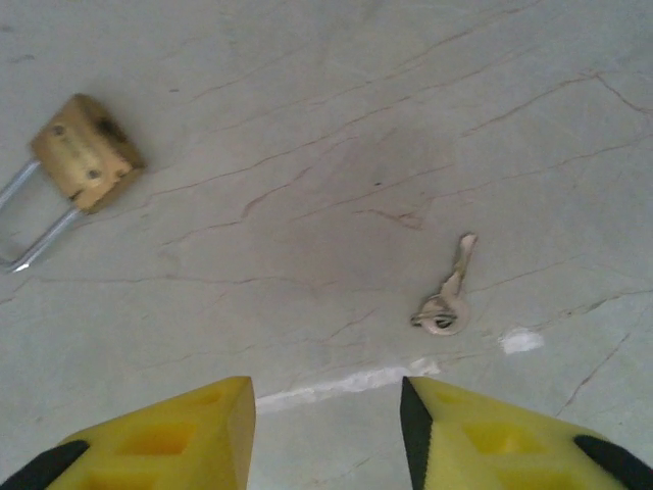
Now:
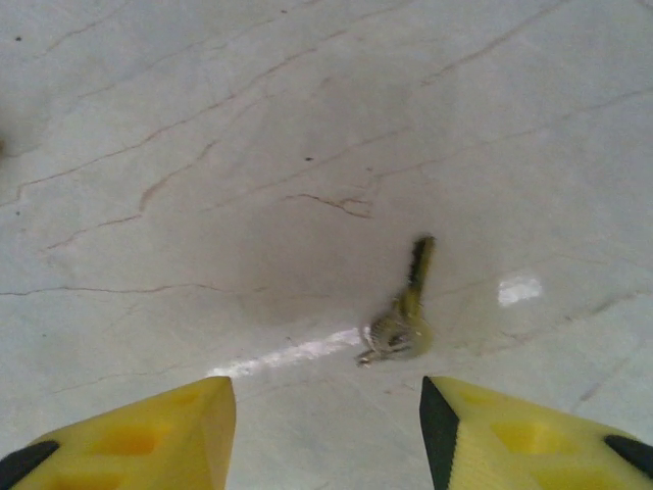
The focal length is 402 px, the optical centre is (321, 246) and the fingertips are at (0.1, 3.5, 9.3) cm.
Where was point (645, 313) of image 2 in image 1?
[628, 311]
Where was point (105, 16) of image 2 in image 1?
[240, 78]
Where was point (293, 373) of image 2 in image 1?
[349, 354]
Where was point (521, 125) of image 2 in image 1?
[533, 166]
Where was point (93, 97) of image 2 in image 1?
[220, 132]
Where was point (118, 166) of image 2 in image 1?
[231, 183]
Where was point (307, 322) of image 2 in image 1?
[365, 311]
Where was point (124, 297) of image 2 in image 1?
[218, 286]
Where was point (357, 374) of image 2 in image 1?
[402, 355]
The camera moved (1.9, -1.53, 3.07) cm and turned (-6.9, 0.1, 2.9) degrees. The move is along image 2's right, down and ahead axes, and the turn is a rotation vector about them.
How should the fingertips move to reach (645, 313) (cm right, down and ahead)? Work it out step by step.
In image 1: (628, 311)
Lens distortion: small
Corrected for the turn = (628, 311) rotated by (6.9, -0.1, -2.9) degrees = (626, 247)
Shift in y = 247 - 313 = -66 px
Pixels from centre = 247 - 246 = 1 px
Depth = (focal length × move down - pixels from centre × move ahead) / shift = (402 × (-1.53) - 1 × 3.07) / (-66) = (-615.06 - 3.07) / (-66) = -618.13 / (-66) = 9.4 cm
Right of the camera = (x - centre x) × depth / focal length = (645 - 321) × 9.4 / 402 = 7.6 cm
Down from the camera = (y - centre y) × depth / focal length = (313 - 246) × 9.4 / 402 = 1.6 cm
Offset = (right, down, depth) - fingertips = (7.6, 1.6, 9.4) - (0.1, 3.5, 9.3) = (7.5, -1.9, 0.1) cm
Is that point where the fingertips would close? no
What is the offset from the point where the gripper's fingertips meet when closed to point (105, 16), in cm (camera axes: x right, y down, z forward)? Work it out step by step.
In image 1: (240, 78)
Lens distortion: small
Corrected for the turn = (240, 78) rotated by (6.9, -0.1, -2.9) degrees = (224, 22)
Shift in x = 224 - 105 = 119 px
Pixels from centre = 224 - 321 = -97 px
Depth = (focal length × move right - pixels from centre × move ahead) / shift = (402 × 1.9 - (-97) × 3.07) / 119 = (763.8 - (-297.79)) / 119 = 1061.59 / 119 = 8.9 cm
Right of the camera ≈ -4.9 cm
Down from the camera ≈ -5.2 cm
Offset = (right, down, depth) - fingertips = (-4.9, -5.2, 8.9) - (0.1, 3.5, 9.3) = (-5.0, -8.7, -0.4) cm
Is that point where the fingertips would close? no
